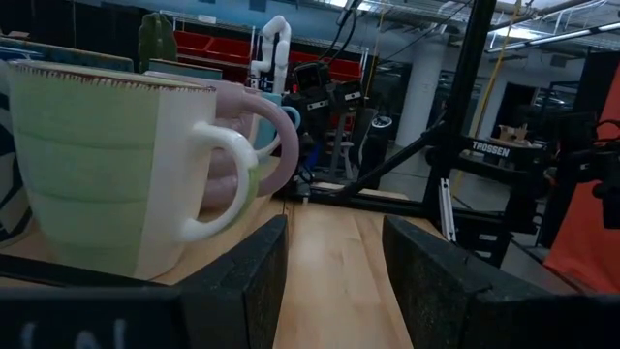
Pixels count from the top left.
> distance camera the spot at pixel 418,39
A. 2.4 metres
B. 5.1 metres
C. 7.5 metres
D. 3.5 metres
B
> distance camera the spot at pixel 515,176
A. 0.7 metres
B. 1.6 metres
A
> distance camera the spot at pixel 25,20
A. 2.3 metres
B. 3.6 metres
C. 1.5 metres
B
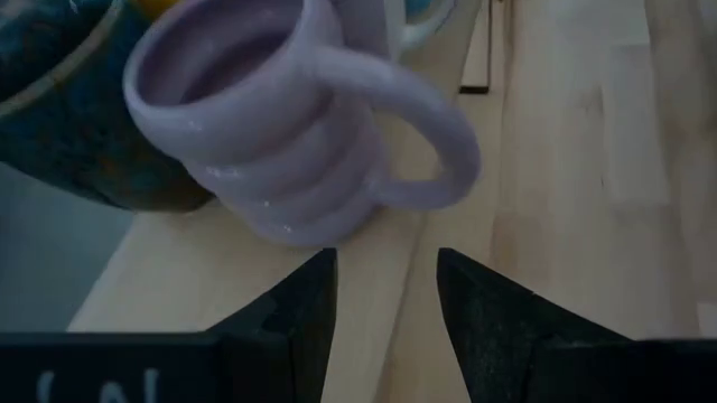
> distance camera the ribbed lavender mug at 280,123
0.1 metres.
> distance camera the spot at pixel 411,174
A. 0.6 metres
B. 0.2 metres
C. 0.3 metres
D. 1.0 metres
B
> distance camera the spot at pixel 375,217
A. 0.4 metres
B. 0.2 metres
B
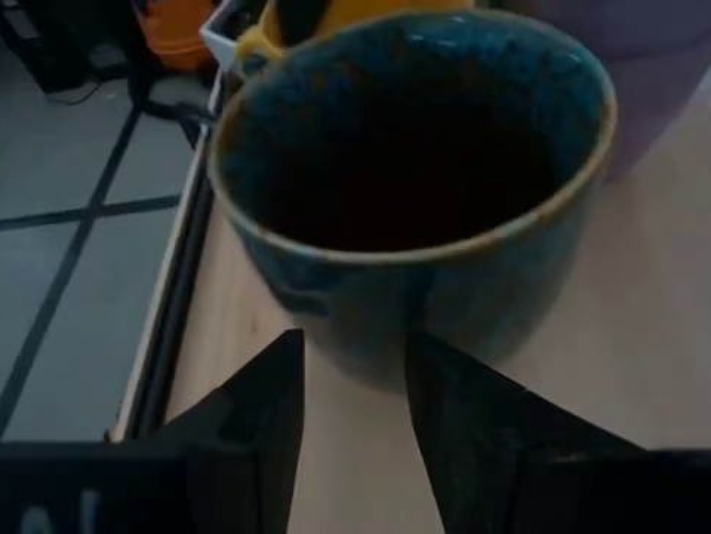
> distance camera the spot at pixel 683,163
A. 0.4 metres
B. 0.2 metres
A
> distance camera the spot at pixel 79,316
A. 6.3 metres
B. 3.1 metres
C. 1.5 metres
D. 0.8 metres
C
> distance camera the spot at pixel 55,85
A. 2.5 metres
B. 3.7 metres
A
